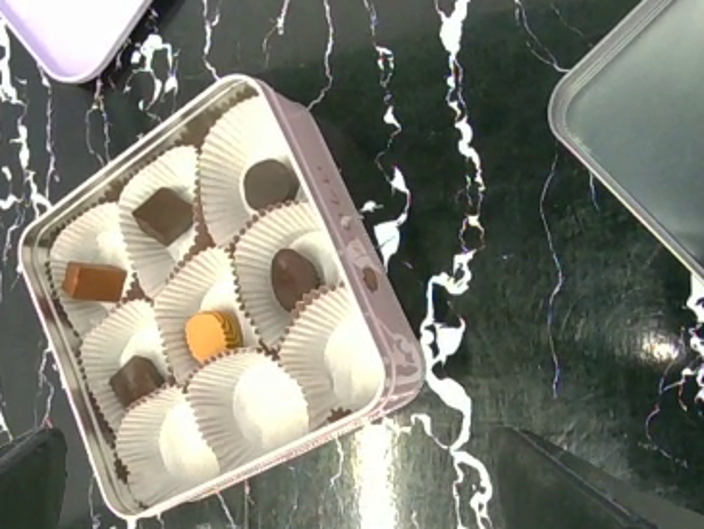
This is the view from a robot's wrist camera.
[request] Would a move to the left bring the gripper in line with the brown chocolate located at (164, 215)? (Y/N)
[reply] Y.
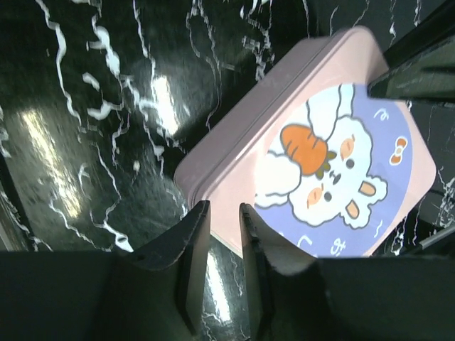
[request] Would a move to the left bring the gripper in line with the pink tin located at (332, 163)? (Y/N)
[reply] N.
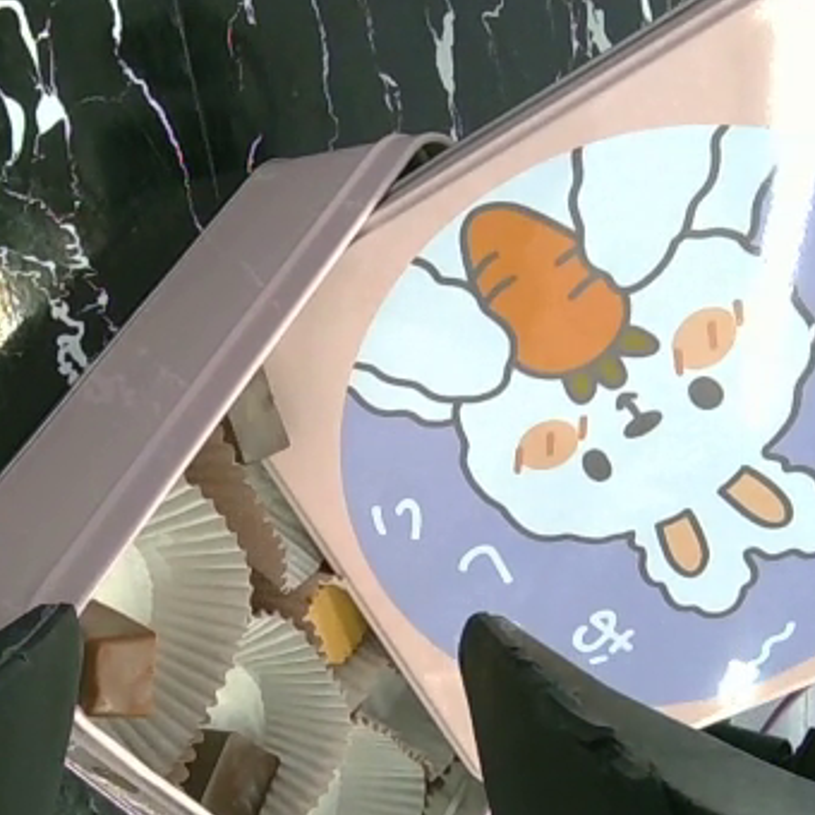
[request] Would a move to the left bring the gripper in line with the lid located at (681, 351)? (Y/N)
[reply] N.
